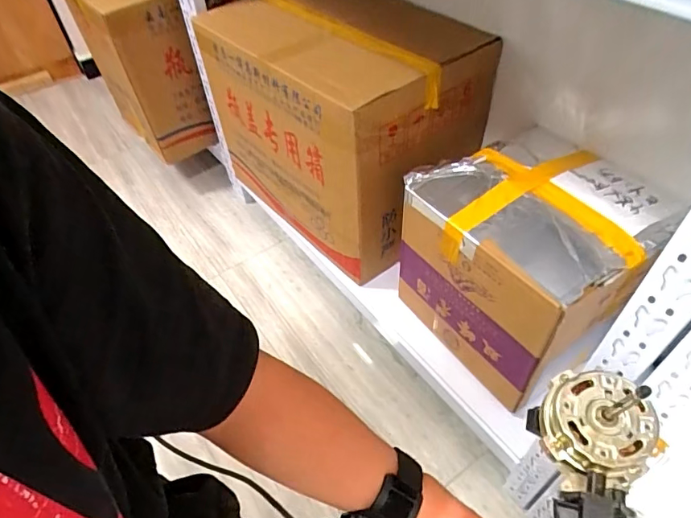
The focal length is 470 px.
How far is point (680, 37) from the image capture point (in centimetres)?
80.9

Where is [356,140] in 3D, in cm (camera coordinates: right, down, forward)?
(2.0, -21.5, 86.2)

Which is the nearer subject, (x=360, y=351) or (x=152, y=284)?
(x=152, y=284)

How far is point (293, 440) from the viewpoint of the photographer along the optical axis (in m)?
0.353

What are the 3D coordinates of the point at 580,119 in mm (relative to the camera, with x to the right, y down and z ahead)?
(471, -280, 961)

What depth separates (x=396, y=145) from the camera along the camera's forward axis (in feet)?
3.025

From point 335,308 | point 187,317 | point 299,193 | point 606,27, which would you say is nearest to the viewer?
point 187,317

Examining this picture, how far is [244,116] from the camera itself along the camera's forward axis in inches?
45.08

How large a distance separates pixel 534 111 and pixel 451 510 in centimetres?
99.5

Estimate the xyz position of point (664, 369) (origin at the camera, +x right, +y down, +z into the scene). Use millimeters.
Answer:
(325, 113, 483)

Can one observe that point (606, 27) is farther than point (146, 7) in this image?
No

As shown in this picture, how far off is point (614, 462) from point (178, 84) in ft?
4.529

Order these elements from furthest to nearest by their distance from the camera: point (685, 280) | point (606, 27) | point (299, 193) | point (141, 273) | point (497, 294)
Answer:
point (299, 193) > point (606, 27) > point (497, 294) > point (685, 280) > point (141, 273)

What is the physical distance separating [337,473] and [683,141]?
31.13 inches

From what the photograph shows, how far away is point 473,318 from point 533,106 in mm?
572

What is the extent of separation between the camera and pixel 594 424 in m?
0.401

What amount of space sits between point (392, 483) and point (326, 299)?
3.102 feet

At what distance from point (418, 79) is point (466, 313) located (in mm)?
450

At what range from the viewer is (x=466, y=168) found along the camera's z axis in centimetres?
87.6

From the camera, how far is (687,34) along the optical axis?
0.796 meters

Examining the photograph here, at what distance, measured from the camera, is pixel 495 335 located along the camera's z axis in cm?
82.6

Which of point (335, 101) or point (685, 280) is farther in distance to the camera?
point (335, 101)

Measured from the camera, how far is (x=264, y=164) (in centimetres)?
119.6
